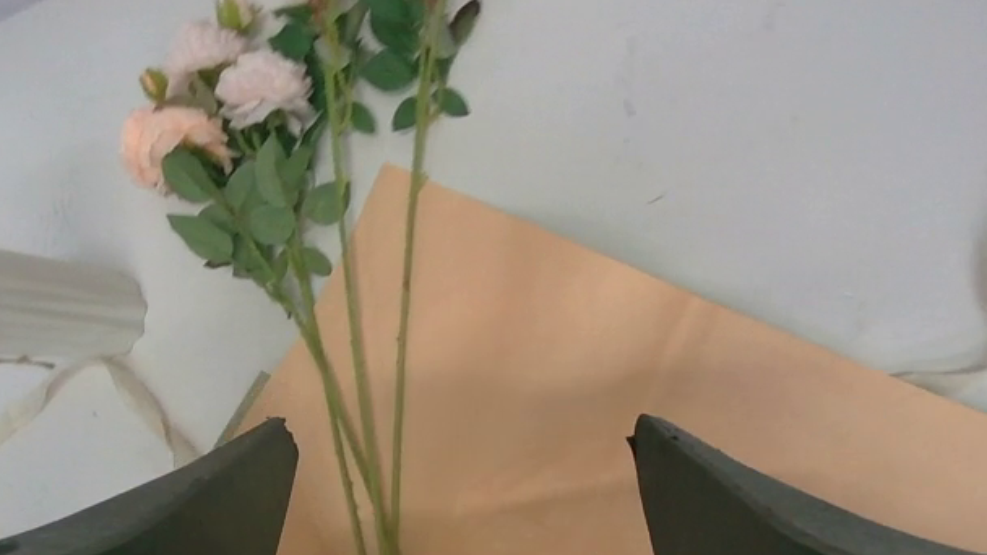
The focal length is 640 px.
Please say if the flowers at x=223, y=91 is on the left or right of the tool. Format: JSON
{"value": "left"}
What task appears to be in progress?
Arranging or wrapping a bouquet
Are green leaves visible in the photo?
Yes, green leaves are visible.
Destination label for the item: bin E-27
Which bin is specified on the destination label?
Bin E-27
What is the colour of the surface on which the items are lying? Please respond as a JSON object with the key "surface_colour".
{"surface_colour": "white"}
